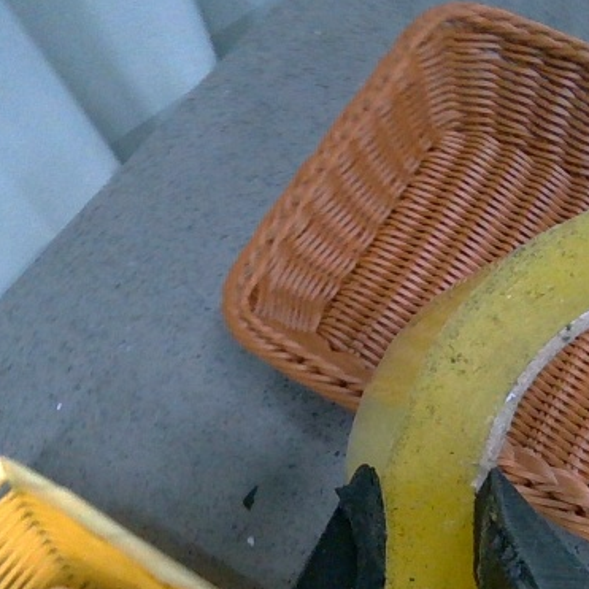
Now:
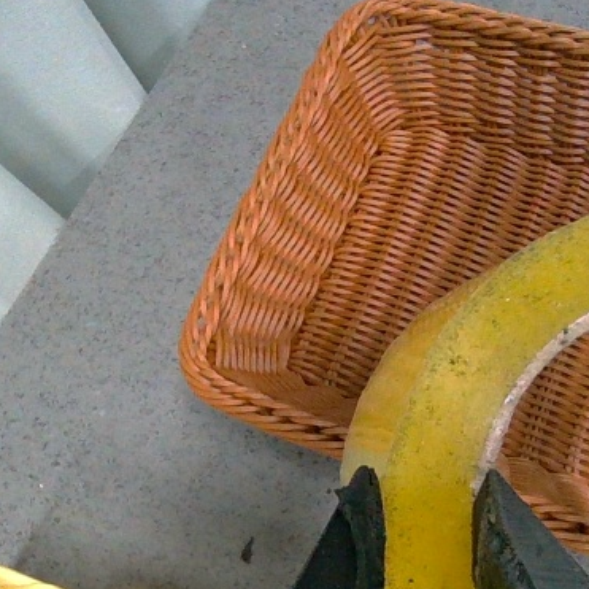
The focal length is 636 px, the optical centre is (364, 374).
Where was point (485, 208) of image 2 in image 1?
[524, 215]
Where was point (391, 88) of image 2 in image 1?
[454, 90]
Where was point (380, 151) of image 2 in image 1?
[433, 148]
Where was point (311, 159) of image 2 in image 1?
[372, 141]
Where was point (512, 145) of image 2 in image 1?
[558, 162]
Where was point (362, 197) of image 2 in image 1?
[410, 187]
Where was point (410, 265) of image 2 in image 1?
[447, 256]
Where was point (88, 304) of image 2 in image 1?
[131, 244]
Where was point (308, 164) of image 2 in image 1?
[368, 145]
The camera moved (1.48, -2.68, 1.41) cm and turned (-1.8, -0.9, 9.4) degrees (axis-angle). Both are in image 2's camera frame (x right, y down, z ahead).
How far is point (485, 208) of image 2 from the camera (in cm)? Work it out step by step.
Same point in image 1: (524, 215)
Lens distortion: small
Without the rotation = (524, 215) rotated by (1.8, 0.9, -9.4) degrees = (506, 168)
Parallax in y = 168 - 208 = -40 px
Pixels from centre = 168 - 374 = -206 px
Depth = (focal length × move down - pixels from centre × move ahead) / parallax = (636 × (-2.68) - (-206) × 1.41) / (-40) = (-1704.48 - (-290.46)) / (-40) = -1414.02 / (-40) = 35.4 cm
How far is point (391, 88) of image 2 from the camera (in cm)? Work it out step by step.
Same point in image 1: (454, 90)
Lens distortion: small
Without the rotation = (454, 90) rotated by (1.8, 0.9, -9.4) degrees = (415, 53)
Parallax in y = 53 - 88 = -35 px
Pixels from centre = 53 - 374 = -321 px
Depth = (focal length × move down - pixels from centre × move ahead) / parallax = (636 × (-2.68) - (-321) × 1.41) / (-35) = (-1704.48 - (-452.61)) / (-35) = -1251.87 / (-35) = 35.8 cm
